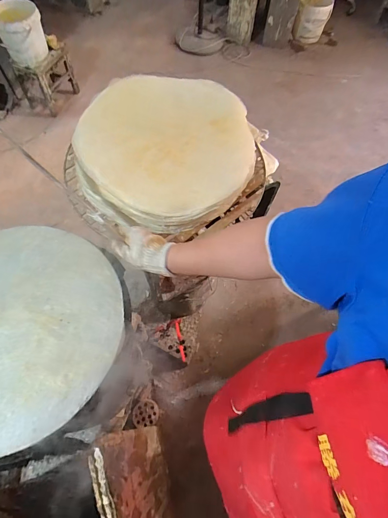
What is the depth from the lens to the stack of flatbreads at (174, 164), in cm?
70.4
